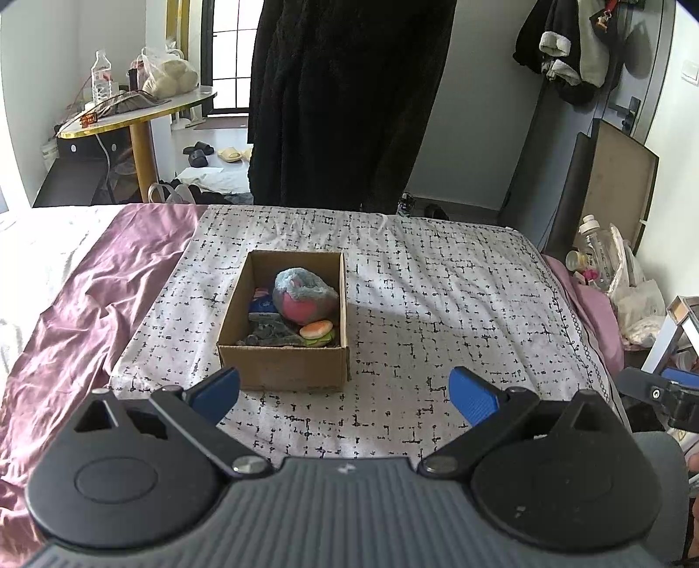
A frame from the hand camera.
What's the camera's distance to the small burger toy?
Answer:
0.456 m
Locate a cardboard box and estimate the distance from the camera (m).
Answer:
(283,323), 0.486 m
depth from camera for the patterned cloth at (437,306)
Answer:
0.599 m
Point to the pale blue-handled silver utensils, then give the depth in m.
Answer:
no pale blue-handled silver utensils in this image
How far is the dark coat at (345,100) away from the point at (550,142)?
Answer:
1.161 m
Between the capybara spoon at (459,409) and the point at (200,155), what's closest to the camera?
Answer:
no capybara spoon visible
